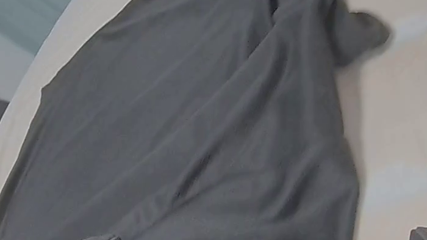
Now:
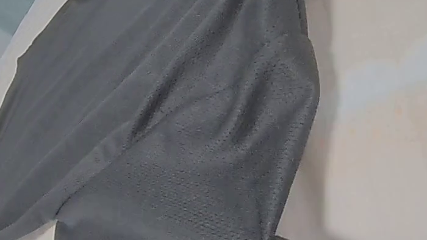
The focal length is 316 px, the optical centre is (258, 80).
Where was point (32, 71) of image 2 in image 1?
[58, 105]
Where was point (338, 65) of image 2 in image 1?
[370, 162]
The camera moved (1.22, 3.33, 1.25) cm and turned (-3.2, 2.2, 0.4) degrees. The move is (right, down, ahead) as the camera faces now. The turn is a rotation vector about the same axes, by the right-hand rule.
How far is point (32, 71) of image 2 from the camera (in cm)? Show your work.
In image 1: (58, 105)
Lens distortion: too large to triangulate
Estimated depth ≈ 42.0 cm
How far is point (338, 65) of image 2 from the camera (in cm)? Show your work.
In image 1: (370, 162)
Lens distortion: too large to triangulate
Estimated depth ≈ 12.1 cm
